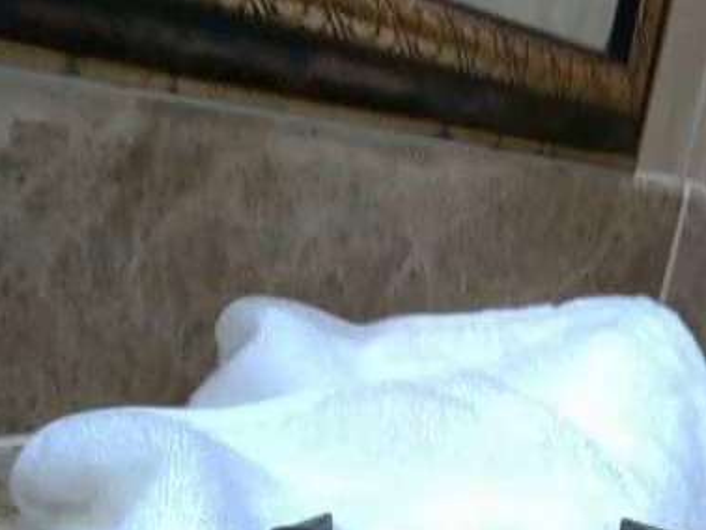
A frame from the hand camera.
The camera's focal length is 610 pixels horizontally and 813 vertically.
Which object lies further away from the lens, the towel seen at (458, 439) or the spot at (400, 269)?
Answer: Measured from the camera, the farther of the towel seen at (458, 439) and the spot at (400, 269) is the spot at (400, 269).
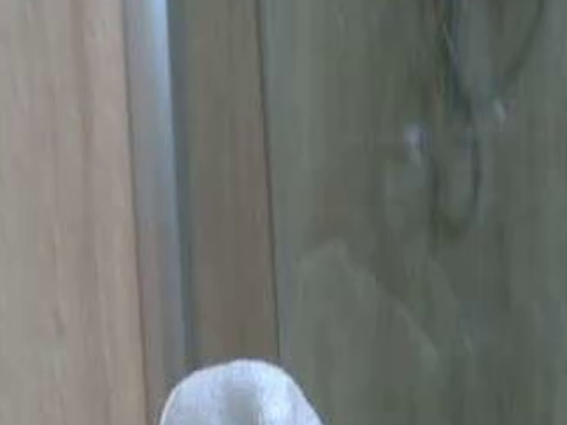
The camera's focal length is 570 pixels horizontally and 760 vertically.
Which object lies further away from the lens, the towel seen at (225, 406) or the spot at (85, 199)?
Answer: Measured from the camera, the farther of the towel seen at (225, 406) and the spot at (85, 199) is the spot at (85, 199).
